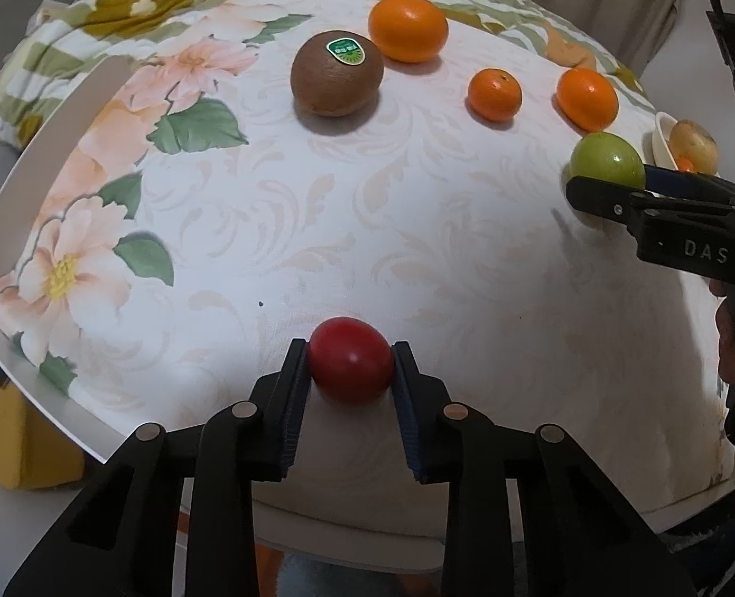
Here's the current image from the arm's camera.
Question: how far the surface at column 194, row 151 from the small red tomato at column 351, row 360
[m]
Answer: 0.143 meters

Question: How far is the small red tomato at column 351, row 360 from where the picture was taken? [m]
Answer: Looks like 0.099 meters.

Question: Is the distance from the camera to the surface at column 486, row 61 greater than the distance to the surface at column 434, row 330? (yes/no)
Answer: yes

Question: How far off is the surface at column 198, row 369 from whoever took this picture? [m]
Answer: That's 0.120 meters.

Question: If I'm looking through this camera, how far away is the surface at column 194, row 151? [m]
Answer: I'd estimate 0.148 meters.

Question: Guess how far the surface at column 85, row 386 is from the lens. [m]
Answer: The camera is 0.105 meters from the surface at column 85, row 386.

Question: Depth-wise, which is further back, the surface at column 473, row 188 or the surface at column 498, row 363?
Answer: The surface at column 473, row 188 sits farther back.

